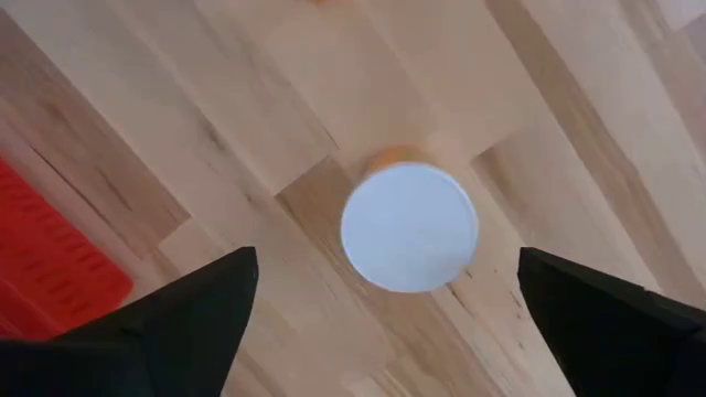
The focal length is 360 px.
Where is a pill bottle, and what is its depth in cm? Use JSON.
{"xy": [408, 225], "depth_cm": 11.5}
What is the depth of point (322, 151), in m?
0.178
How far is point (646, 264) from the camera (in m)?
0.183
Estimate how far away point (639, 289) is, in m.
0.077
